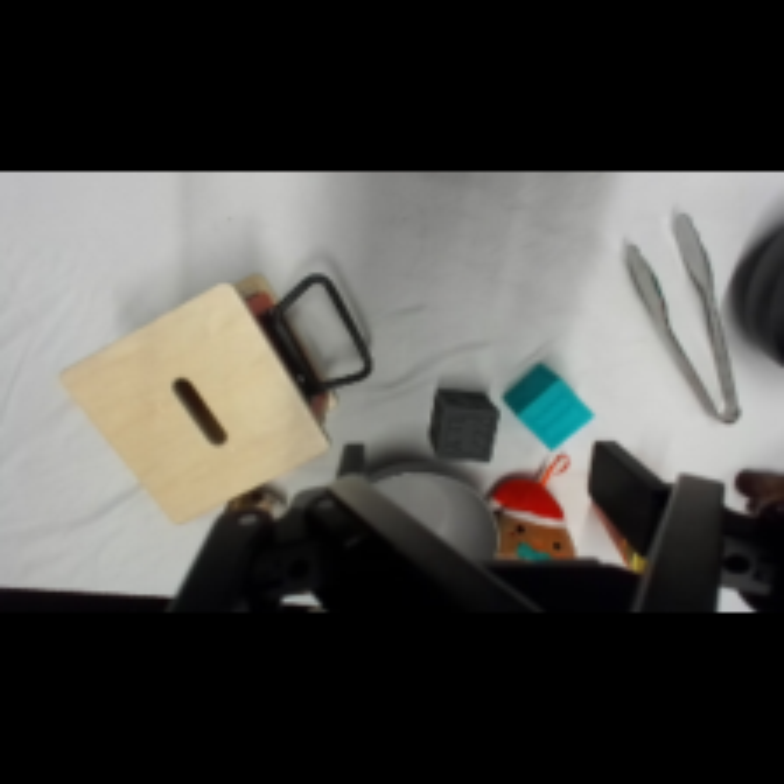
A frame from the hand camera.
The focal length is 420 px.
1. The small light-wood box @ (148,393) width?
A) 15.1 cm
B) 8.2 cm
A
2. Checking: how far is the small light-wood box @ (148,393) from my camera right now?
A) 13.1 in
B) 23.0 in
A
